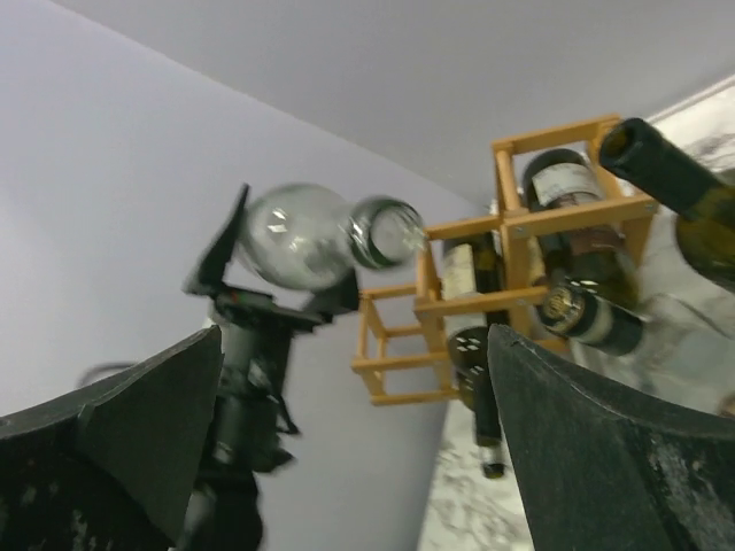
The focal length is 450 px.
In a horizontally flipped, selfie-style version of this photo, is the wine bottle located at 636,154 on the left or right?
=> left
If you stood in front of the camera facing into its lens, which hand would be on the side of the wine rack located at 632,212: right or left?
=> left
